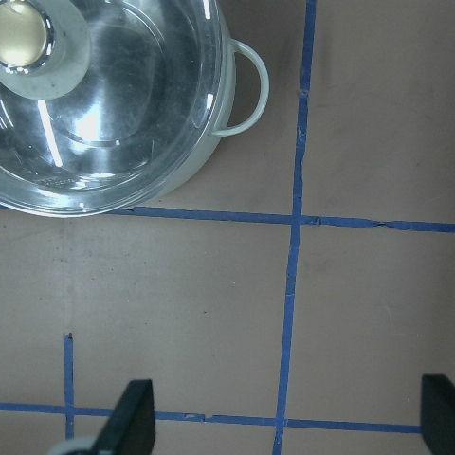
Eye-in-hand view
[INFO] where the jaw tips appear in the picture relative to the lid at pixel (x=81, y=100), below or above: Below
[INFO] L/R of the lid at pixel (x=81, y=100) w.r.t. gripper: Left
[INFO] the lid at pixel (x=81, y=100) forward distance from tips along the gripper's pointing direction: 0.202 m
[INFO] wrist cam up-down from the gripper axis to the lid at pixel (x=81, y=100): 0.142 m up
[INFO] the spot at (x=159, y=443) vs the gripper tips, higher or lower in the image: Lower
